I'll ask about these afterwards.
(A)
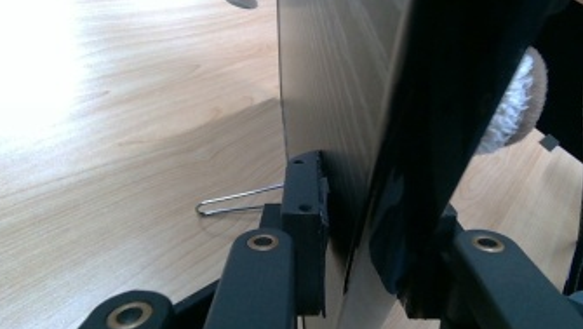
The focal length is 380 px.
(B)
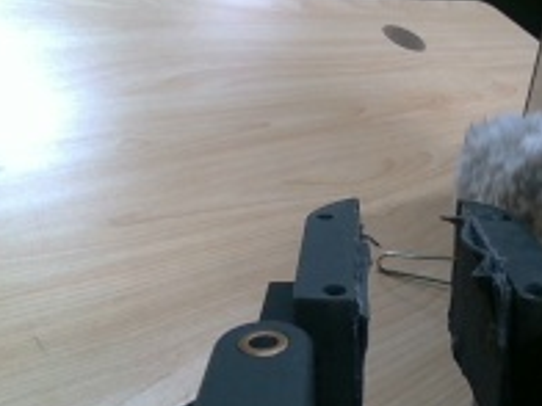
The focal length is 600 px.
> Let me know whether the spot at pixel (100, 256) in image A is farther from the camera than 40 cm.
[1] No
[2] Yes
1
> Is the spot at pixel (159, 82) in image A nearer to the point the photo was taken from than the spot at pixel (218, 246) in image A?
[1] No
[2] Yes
1
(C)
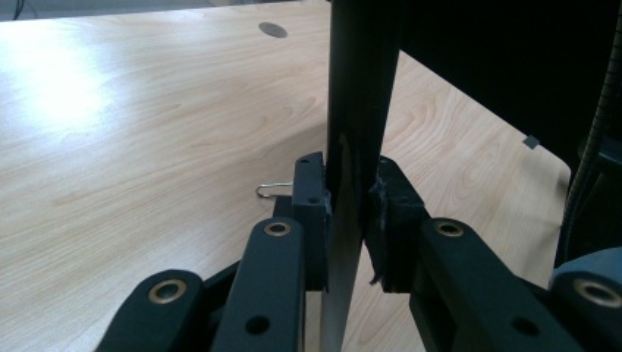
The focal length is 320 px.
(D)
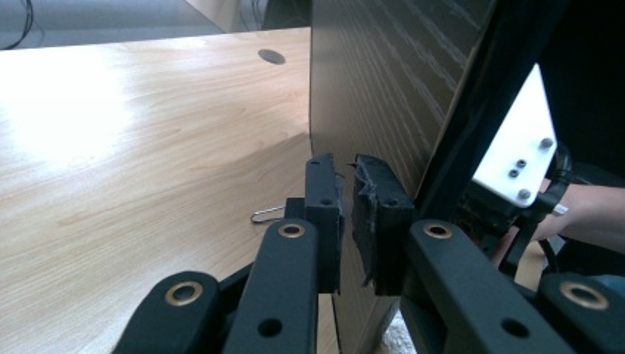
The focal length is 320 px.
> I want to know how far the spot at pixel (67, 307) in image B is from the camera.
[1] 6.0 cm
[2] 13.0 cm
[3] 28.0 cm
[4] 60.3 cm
3
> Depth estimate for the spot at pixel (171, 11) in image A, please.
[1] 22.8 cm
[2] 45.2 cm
2
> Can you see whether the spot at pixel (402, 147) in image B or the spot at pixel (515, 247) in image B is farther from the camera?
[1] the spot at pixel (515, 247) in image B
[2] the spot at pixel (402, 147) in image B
2
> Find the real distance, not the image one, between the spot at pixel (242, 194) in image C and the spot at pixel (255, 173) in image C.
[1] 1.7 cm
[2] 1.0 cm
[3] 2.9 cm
3
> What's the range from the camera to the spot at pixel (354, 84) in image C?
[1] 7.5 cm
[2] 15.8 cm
1
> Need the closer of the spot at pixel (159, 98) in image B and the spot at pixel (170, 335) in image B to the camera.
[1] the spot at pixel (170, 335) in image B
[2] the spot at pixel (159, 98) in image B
1
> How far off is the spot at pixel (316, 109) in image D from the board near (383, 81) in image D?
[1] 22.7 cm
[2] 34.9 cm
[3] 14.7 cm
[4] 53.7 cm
1
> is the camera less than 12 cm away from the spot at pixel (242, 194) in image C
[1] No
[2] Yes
1
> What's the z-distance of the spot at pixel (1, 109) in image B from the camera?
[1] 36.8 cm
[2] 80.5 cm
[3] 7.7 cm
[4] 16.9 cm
1
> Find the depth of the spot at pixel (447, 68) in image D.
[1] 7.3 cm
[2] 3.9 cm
1
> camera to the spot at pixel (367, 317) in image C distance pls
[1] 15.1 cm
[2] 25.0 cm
2
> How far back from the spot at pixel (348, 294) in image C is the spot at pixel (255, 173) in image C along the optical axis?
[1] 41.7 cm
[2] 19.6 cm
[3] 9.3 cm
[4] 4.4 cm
2
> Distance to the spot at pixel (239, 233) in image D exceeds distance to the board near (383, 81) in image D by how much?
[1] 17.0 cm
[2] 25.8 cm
1
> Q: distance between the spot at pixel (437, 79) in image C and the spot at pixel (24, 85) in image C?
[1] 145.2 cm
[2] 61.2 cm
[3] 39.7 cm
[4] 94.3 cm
2
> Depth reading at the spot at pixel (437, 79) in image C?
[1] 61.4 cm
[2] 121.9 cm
1
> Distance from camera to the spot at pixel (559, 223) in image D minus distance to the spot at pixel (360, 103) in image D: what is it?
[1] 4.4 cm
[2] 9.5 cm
2
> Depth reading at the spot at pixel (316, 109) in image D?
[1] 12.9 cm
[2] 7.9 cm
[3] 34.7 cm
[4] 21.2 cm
3
